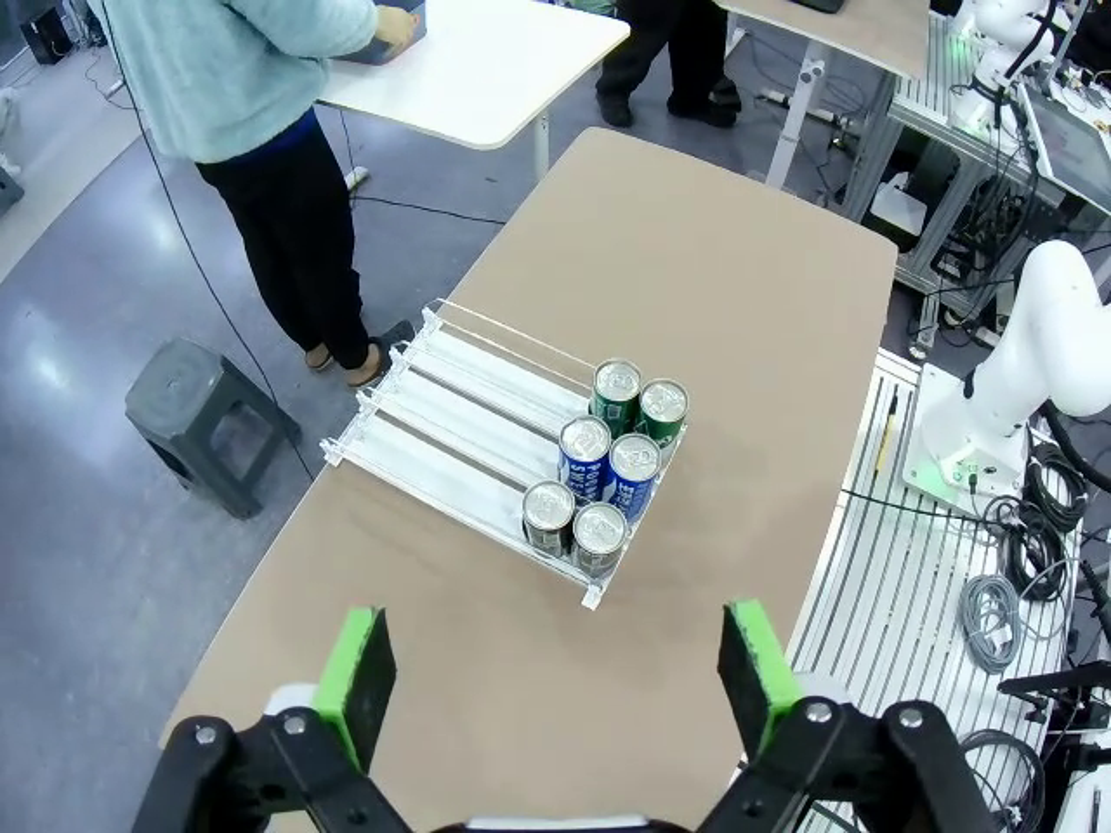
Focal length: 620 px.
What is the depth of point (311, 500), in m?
0.729
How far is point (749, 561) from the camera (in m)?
0.700
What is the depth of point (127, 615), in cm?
147.1
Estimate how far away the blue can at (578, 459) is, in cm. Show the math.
Actual size ≈ 4.4 cm
Edge pixels: (561, 459), (606, 459)
Apparent size = 606 - 561 = 45 px
Depth = focal length * actual size / apparent size = 620 * 4.4 / 45 = 60.6 cm
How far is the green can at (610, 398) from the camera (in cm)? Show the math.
Actual size ≈ 4.7 cm
Edge pixels: (593, 397), (638, 401)
Apparent size = sqrt((638 - 593)^2 + (401 - 397)^2) = 45 px
Depth = focal length * actual size / apparent size = 620 * 4.7 / 45 = 64.8 cm
